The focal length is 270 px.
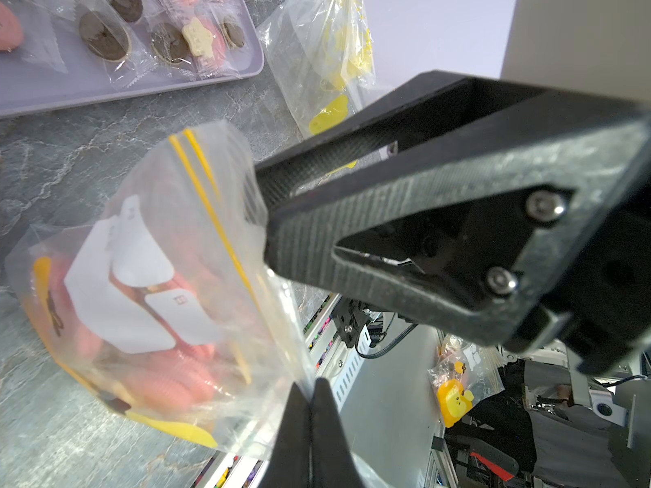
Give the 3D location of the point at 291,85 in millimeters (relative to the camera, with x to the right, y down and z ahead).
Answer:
(-49, -209, 381)

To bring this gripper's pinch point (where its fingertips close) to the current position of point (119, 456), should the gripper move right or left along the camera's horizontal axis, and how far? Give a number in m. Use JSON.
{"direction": "left", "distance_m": 0.142}

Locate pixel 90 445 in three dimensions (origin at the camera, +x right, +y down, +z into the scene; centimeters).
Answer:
(-16.1, 12.9, 17.6)

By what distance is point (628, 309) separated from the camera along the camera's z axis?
66 mm

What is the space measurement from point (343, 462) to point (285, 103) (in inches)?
15.69

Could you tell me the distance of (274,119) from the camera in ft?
1.176

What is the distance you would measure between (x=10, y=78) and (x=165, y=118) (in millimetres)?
98

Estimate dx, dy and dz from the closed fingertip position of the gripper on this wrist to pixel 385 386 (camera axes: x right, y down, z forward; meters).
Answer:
(0.119, 0.202, 0.436)

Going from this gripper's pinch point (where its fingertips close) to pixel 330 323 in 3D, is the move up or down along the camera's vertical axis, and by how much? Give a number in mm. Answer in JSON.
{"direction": "down", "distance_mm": 61}

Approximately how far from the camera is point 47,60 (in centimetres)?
17.1

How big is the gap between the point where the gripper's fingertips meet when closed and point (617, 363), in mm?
83

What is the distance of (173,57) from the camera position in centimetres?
23.8

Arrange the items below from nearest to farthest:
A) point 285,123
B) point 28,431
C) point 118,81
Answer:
point 28,431, point 118,81, point 285,123

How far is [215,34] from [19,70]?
167 millimetres

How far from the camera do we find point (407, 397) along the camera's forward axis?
23.93 inches

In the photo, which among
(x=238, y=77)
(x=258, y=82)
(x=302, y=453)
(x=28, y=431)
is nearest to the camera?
(x=302, y=453)

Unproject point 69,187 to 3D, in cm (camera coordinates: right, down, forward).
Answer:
(-18.2, -3.8, 18.0)

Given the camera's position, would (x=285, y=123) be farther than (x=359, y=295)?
Yes

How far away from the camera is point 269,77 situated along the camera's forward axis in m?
0.359

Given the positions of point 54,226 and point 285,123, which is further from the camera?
point 285,123

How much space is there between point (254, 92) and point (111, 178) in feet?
0.666

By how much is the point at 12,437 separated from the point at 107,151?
0.598ft

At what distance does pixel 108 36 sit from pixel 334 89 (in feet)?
0.848

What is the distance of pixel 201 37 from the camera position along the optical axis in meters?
0.250

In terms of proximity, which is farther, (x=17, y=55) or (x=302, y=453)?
(x=17, y=55)

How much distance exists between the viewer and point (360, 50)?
0.364 m

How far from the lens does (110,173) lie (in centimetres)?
20.0
